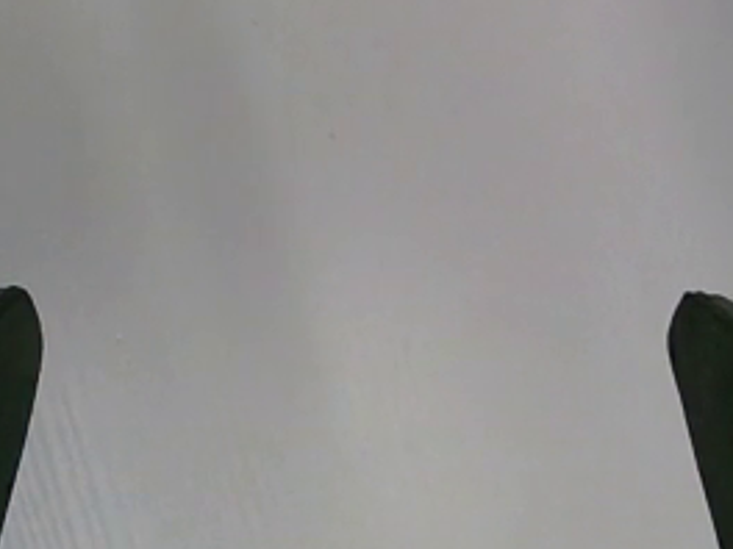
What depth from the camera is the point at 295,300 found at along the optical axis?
15.52 inches

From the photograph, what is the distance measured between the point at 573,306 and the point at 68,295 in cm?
21.3

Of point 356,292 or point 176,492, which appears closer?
point 176,492

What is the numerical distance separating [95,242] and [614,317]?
229 millimetres

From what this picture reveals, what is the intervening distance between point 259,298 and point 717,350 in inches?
10.49

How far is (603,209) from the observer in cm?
47.6

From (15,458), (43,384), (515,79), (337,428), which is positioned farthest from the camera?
(515,79)

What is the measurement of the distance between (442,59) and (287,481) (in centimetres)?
17.9

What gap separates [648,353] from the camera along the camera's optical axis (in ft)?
1.570

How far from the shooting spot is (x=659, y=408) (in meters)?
0.478

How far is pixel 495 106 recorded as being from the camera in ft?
1.481

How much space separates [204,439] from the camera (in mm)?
371

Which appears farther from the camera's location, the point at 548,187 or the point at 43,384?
the point at 548,187

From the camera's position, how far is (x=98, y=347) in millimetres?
356

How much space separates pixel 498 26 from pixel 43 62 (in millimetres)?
197

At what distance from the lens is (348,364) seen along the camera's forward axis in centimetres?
40.2

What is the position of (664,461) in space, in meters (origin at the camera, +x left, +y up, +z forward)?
(-0.129, -0.080, 0.475)

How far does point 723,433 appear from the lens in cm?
13.1

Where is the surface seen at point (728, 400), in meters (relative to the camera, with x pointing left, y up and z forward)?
(-0.043, -0.015, 0.130)

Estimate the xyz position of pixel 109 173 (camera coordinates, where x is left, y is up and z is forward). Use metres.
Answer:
(0.086, 0.035, 0.364)

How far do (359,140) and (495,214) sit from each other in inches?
2.69

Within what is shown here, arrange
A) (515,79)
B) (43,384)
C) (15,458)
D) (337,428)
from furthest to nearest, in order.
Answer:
(515,79) > (337,428) > (43,384) > (15,458)
